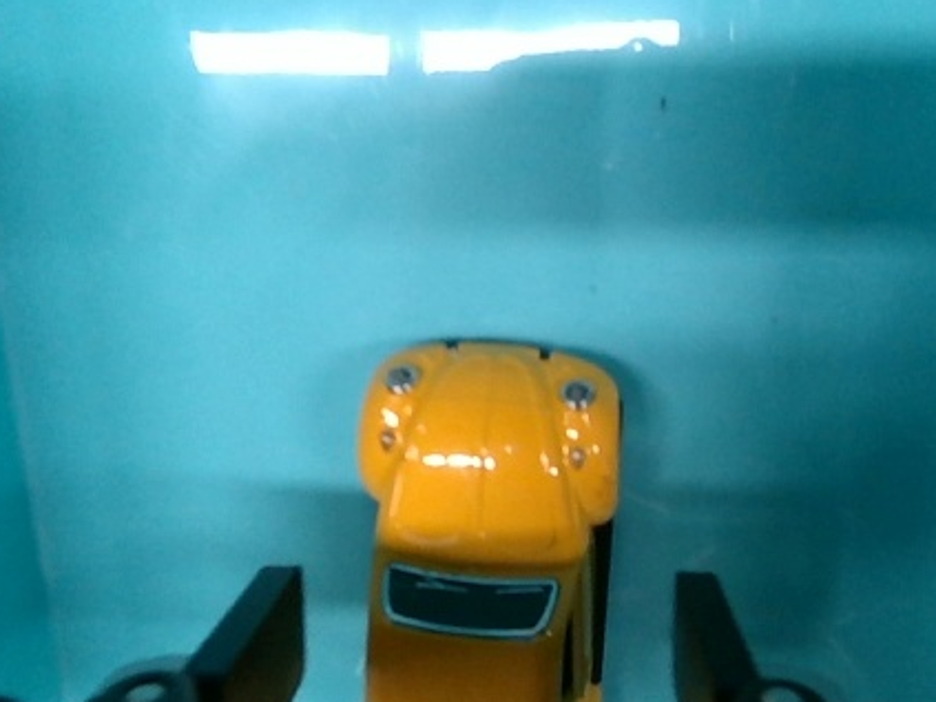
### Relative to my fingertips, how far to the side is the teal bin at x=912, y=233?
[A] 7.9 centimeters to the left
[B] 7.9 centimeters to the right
[B]

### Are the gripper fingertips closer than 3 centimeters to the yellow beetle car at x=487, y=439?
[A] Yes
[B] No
[B]

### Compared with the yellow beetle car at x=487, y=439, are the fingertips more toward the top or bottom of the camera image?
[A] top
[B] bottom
[B]

